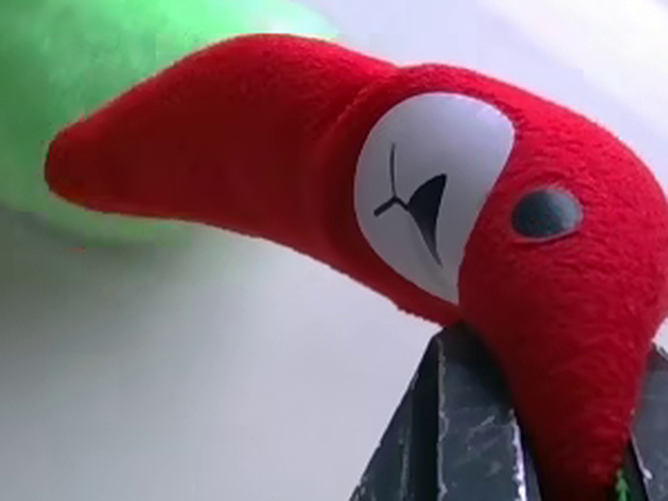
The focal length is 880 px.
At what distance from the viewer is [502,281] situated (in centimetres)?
7.5

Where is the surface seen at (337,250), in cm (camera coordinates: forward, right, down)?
(10.1, 0.1, 0.0)

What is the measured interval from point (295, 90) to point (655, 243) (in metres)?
0.05

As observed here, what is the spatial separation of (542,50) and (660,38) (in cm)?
5.3

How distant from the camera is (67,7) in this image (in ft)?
0.56

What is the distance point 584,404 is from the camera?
6.7cm

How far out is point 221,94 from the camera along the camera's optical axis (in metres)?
0.11

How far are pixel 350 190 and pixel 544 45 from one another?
7.81 inches

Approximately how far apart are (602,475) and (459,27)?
219 millimetres

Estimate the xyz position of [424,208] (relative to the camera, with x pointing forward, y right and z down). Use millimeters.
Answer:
(87, 9, -4)

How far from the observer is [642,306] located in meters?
0.07

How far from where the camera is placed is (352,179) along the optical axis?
96 mm

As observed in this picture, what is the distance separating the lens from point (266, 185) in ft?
0.35

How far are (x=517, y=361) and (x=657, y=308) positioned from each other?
0.01 m

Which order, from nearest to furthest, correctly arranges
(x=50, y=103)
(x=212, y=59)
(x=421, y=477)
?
1. (x=421, y=477)
2. (x=212, y=59)
3. (x=50, y=103)

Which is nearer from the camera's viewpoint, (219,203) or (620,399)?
(620,399)

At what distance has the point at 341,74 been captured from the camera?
0.10 m

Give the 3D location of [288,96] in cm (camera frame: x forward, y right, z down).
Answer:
(10.4, -0.5, -1.8)

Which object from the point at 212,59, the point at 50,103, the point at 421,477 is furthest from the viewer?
the point at 50,103

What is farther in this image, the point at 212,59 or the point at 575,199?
the point at 212,59

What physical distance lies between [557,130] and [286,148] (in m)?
0.03

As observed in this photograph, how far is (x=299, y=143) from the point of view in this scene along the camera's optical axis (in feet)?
0.34

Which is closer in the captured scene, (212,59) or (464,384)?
(464,384)
